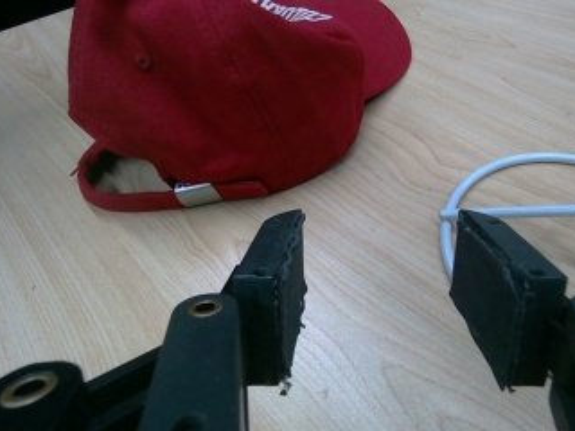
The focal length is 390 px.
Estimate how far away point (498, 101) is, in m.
0.27
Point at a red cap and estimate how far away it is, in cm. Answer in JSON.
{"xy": [221, 87], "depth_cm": 18.2}
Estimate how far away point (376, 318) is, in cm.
17.1
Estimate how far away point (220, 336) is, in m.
0.06
